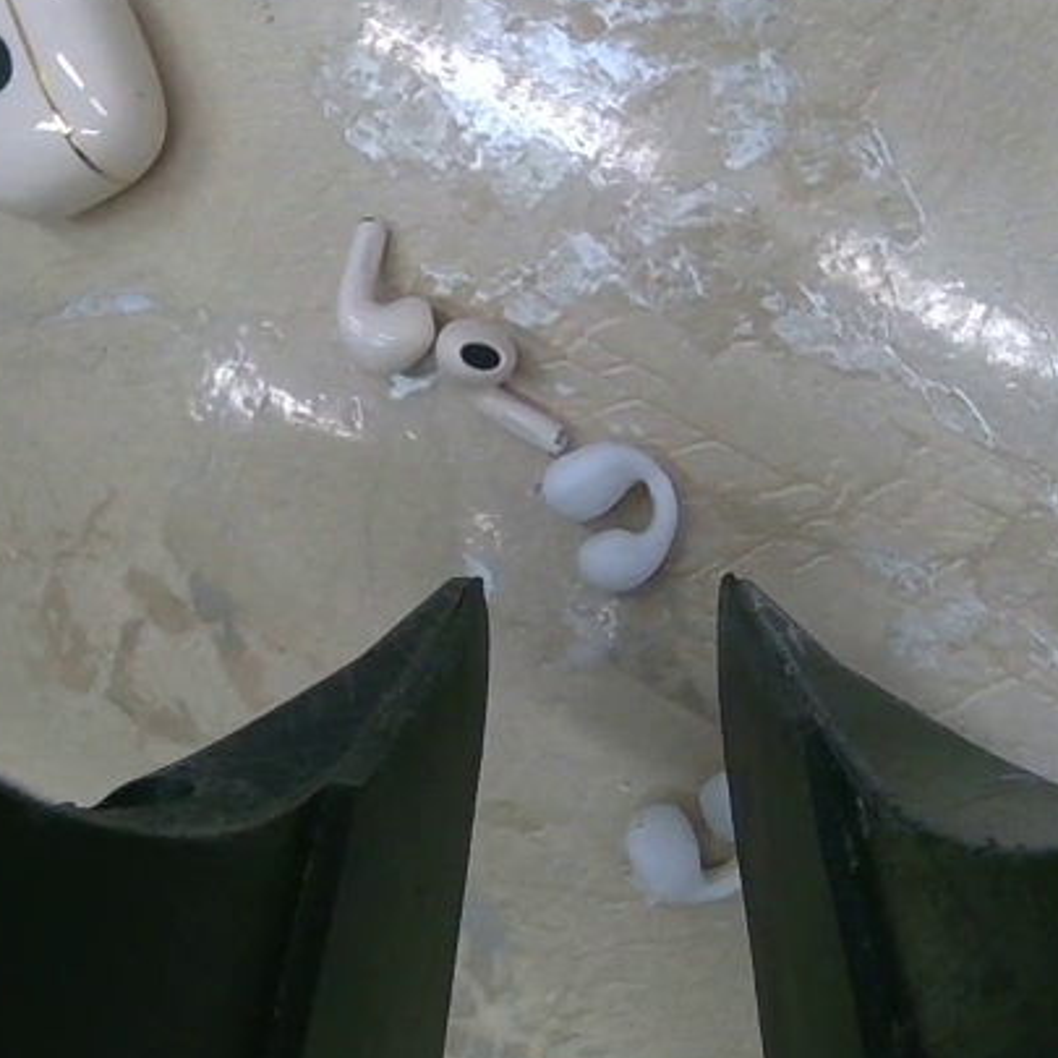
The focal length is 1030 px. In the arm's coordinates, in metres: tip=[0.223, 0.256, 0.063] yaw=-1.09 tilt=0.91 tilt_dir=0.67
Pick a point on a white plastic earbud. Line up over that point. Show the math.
White plastic earbud: at (596, 474)
Spot straight below the gripper: (656, 576)
Offset right in the image ≈ -0.010 m
Offset up in the image ≈ 0.019 m
Image right, in the arm's axes = (cos(yaw), sin(yaw)) = (cos(-1.09), sin(-1.09)) = (0.462, -0.887)
Image up, in the arm's axes = (-sin(yaw), cos(yaw)) = (0.887, 0.462)
Move = offset right × image right + offset up × image up = -0.010 × (0.462, -0.887) + 0.019 × (0.887, 0.462) = (0.012, 0.018) m
Goal = tip + move = (0.223, 0.256) + (0.012, 0.018) = (0.235, 0.274) m
Length of the move = √(0.012² + 0.018²) = 0.022 m
Lined up to begin with (within 0.02 m)? 0.022 ≥ 0.02, so no
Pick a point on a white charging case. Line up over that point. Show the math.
White charging case: at (40, 77)
Spot straight below the gripper: (656, 576)
Offset right in the image ≈ -0.116 m
Offset up in the image ≈ 0.095 m
Image right, in the arm's axes = (cos(yaw), sin(yaw)) = (cos(-1.09), sin(-1.09)) = (0.462, -0.887)
Image up, in the arm's axes = (-sin(yaw), cos(yaw)) = (0.887, 0.462)
Move = offset right × image right + offset up × image up = -0.116 × (0.462, -0.887) + 0.095 × (0.887, 0.462) = (0.031, 0.147) m
Goal = tip + move = (0.223, 0.256) + (0.031, 0.147) = (0.254, 0.403) m
Length of the move = √(0.031² + 0.147²) = 0.150 m
Lined up to begin with (within 0.02 m)? 0.150 ≥ 0.02, so no
